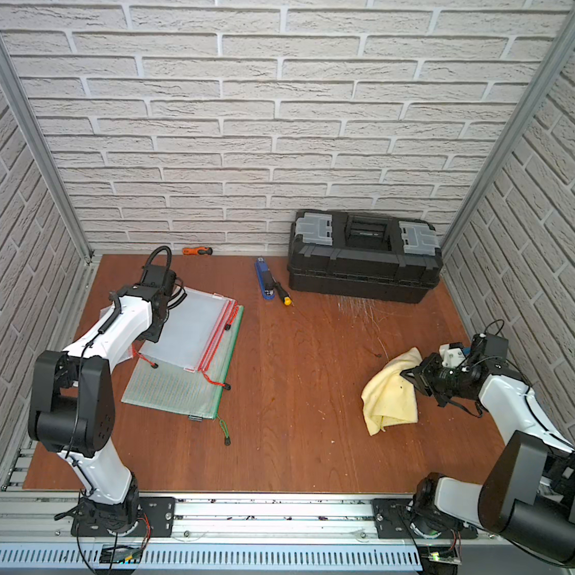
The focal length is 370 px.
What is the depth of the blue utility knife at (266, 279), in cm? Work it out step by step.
Real span ≈ 14.4 cm
Edges: (260, 257), (272, 301)
Apparent span = √((272 - 260)² + (301 - 257)²) = 46 px
Distance from the camera = focal length × real span / apparent span = 370 × 14.4 / 46 = 115.8 cm
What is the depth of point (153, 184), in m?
1.069
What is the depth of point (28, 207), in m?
0.943
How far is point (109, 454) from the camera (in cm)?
58.5
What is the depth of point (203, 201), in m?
1.118
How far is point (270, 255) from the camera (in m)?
1.245
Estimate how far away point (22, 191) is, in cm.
91.5
